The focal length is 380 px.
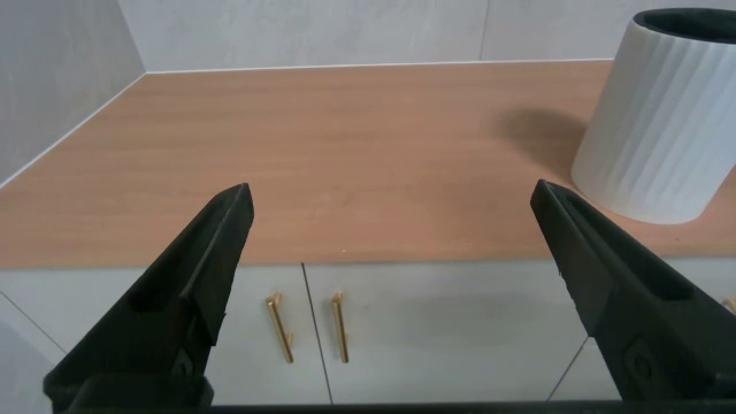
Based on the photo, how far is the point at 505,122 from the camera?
0.65 meters

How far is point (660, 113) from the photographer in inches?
14.73

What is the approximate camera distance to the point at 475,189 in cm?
49.7

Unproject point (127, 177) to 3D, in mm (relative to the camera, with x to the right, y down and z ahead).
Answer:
(-352, -50, 544)

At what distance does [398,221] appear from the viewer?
45.2 centimetres

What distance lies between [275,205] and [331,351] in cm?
26.3

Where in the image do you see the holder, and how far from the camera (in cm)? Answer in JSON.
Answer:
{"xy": [667, 116], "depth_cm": 37.2}

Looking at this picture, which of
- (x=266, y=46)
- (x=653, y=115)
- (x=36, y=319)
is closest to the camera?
(x=653, y=115)

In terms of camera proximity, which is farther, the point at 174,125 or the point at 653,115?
the point at 174,125

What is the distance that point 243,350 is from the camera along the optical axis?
22.97 inches

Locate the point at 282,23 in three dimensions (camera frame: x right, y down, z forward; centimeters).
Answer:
(-18.7, -41.6, 82.2)

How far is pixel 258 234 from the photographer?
0.44 m

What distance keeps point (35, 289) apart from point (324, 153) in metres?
0.41

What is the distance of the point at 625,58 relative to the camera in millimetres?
393

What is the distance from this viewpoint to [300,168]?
21.55 inches

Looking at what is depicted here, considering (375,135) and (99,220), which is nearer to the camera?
(99,220)

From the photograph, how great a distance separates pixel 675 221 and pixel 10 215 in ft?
2.74

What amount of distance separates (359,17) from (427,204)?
1.795 ft
